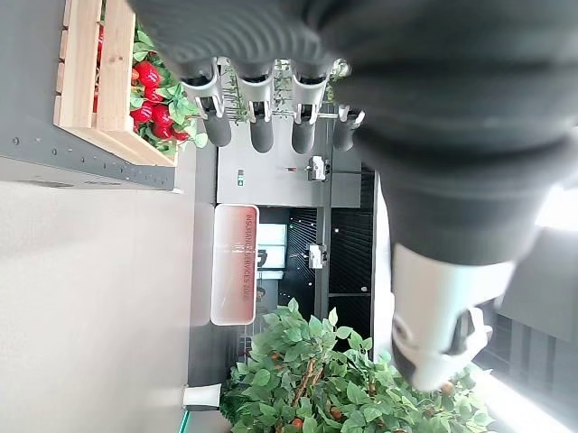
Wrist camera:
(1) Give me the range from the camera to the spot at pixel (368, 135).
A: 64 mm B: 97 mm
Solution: A
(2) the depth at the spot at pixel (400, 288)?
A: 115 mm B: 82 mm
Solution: B
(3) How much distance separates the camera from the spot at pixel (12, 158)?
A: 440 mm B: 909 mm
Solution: A
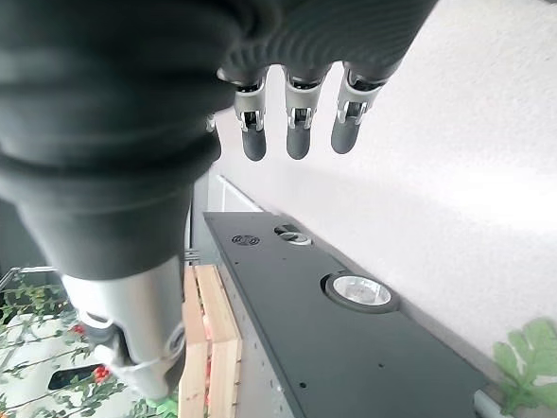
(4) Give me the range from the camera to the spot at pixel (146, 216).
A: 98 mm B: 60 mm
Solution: B
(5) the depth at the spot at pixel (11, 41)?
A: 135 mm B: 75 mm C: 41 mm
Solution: C
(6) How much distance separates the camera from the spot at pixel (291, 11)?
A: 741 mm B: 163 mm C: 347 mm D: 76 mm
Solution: D
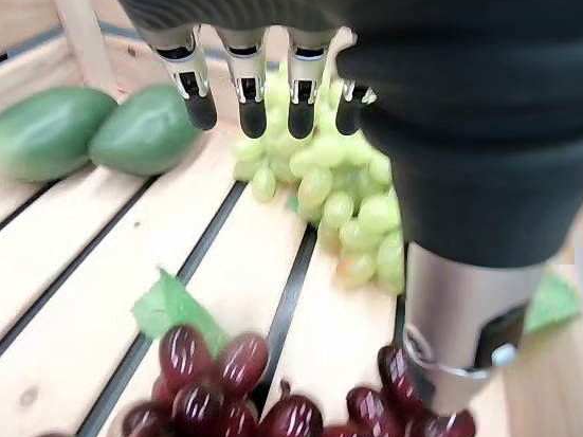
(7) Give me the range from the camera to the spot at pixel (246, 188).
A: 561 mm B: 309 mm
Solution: B
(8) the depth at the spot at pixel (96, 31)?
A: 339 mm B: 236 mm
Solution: A
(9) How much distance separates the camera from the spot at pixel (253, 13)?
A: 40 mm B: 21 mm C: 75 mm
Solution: C
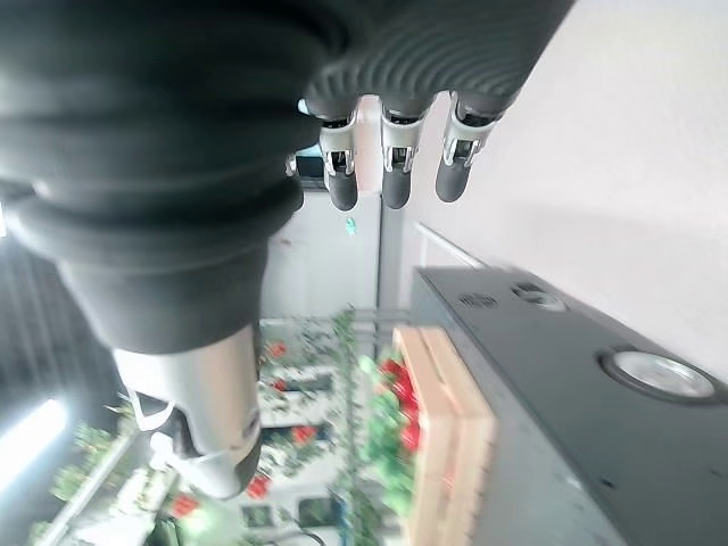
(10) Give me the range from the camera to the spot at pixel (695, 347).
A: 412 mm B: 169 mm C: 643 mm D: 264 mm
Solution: A
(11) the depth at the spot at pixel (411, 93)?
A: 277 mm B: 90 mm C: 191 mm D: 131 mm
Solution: B
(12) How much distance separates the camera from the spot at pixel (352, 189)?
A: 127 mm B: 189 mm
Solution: B
